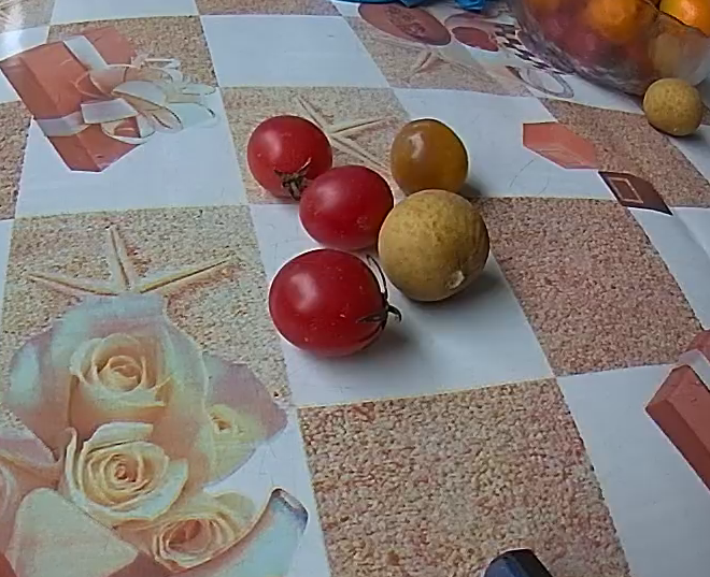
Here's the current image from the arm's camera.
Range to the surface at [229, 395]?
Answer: 13.6 cm
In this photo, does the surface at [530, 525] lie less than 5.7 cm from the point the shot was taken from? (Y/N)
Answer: N
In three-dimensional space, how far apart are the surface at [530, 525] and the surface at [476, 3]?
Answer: 27.0 cm
